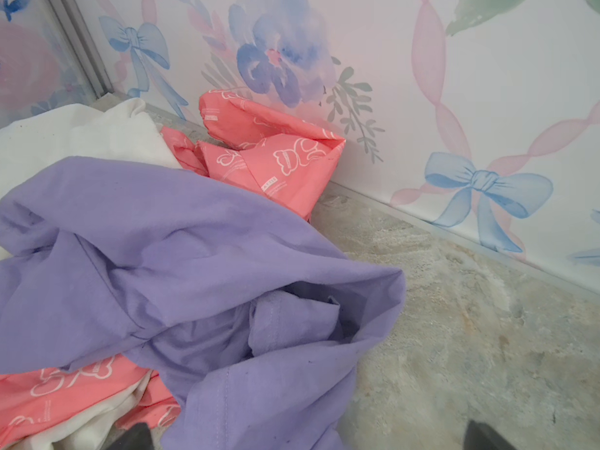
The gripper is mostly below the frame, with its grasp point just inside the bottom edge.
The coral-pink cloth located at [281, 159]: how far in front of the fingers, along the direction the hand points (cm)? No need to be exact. Roughly 29 cm.
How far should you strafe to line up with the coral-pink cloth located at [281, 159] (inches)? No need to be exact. Maybe 1 in left.
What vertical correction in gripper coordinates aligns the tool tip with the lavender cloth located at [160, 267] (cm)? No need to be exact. Shift 4 cm down.
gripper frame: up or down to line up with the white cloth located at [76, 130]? Move the gripper up.
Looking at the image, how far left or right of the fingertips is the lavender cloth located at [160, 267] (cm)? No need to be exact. Around 12 cm left.
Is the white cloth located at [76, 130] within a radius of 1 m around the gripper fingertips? Yes.
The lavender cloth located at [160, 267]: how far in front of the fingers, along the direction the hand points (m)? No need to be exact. I'd say 0.17 m.
